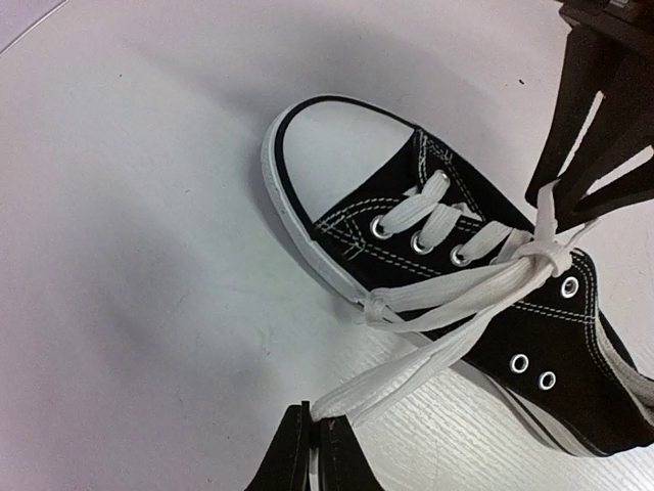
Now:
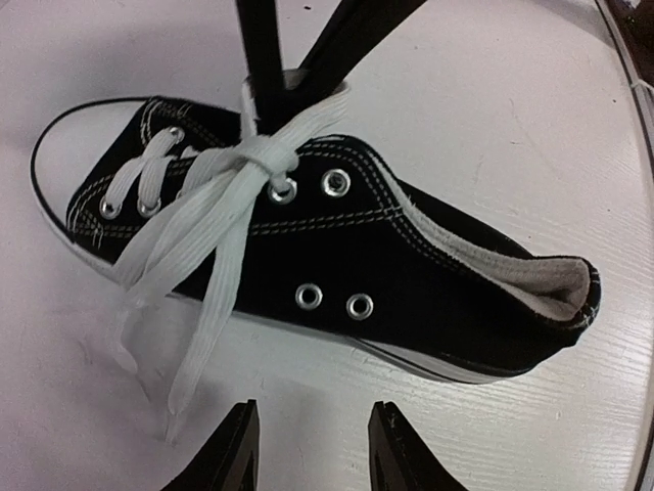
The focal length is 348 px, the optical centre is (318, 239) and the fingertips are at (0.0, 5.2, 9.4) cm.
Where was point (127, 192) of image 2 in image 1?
[410, 225]
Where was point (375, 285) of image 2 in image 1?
[560, 369]
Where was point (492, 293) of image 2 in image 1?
[620, 395]
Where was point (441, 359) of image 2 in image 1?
[571, 433]
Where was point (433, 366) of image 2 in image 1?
[559, 436]
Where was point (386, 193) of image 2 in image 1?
[592, 305]
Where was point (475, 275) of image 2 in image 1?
[615, 380]
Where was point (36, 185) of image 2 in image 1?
[281, 165]
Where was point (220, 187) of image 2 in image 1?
[525, 270]
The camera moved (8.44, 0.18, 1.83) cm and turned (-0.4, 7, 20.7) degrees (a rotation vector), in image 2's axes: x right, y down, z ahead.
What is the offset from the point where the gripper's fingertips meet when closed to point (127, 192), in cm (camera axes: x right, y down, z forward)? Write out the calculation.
Match in image 1: (410, 225)
Lens distortion: too large to triangulate
Depth ≈ 11.3 cm
Right of the camera ≈ -7.0 cm
Down from the camera ≈ -1.7 cm
From the fingertips = (right, down, depth) - fingertips = (-7.0, -1.7, 11.3) - (0.0, 5.2, 9.4) = (-7.0, -6.9, 1.9) cm
If I closed now, would that point be between the fingertips? no
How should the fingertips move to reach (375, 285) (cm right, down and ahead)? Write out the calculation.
Match in image 1: (560, 369)
Lens distortion: too large to triangulate
Depth ≈ 11.5 cm
Right of the camera = (x - centre x) * depth / focal length = (375 - 318) * 11.5 / 348 = 1.9 cm
Down from the camera = (y - centre y) * depth / focal length = (285 - 239) * 11.5 / 348 = 1.5 cm
From the fingertips = (right, down, depth) - fingertips = (1.9, 1.5, 11.5) - (0.0, 5.2, 9.4) = (1.9, -3.7, 2.1) cm
If I closed now, would that point be between the fingertips? no
